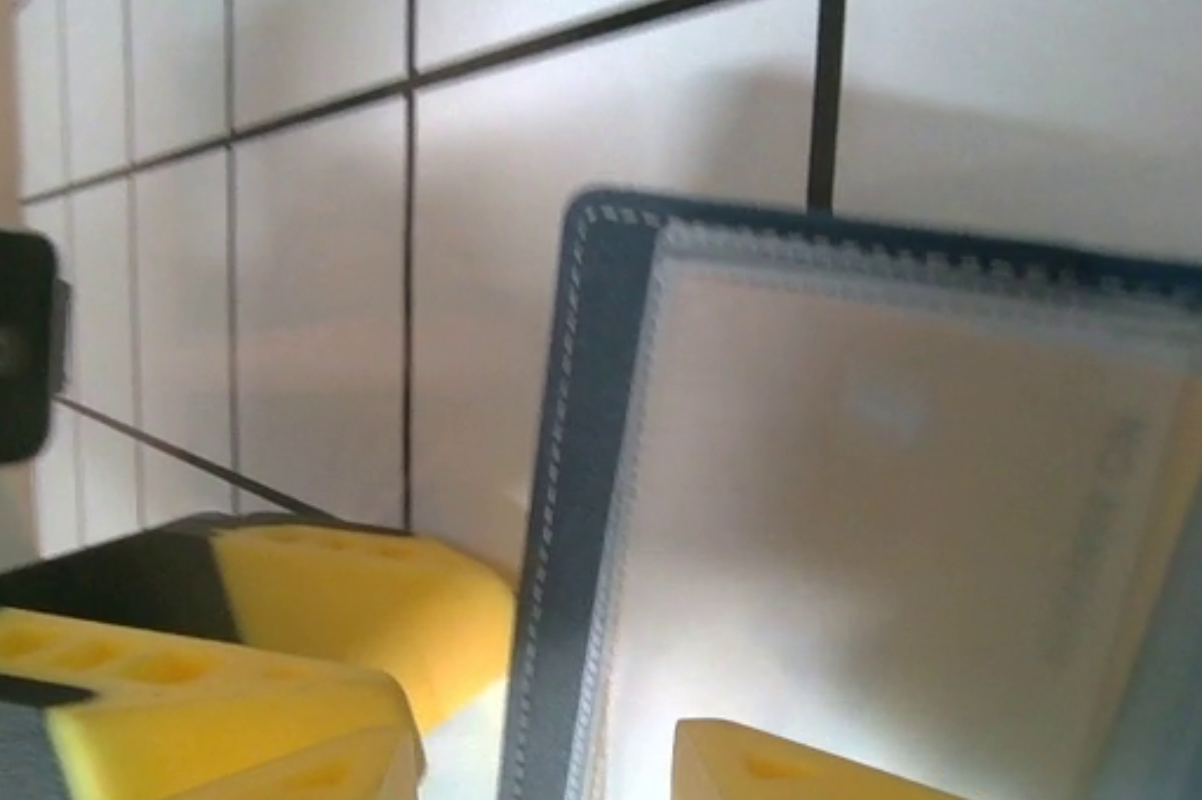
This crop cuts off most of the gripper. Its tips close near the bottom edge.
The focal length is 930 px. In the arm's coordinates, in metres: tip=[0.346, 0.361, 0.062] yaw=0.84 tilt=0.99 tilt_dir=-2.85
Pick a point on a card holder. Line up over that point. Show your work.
Card holder: at (925, 490)
Where the gripper would land: (736, 711)
Offset right in the image: about 0.023 m
Offset up in the image: about 0.028 m
Image right, in the arm's axes = (cos(yaw), sin(yaw)) = (cos(0.84), sin(0.84)) = (0.667, 0.745)
Image up, in the arm's axes = (-sin(yaw), cos(yaw)) = (-0.745, 0.667)
Move = offset right * image right + offset up * image up = 0.023 * (0.667, 0.745) + 0.028 * (-0.745, 0.667) = (-0.006, 0.036) m
Goal = tip + move = (0.346, 0.361) + (-0.006, 0.036) = (0.340, 0.397) m
Distance to move = sqrt((-0.006)^2 + 0.036^2) = 0.036 m
Lined up before the move (within 0.02 m)? 0.036 >= 0.02, so no
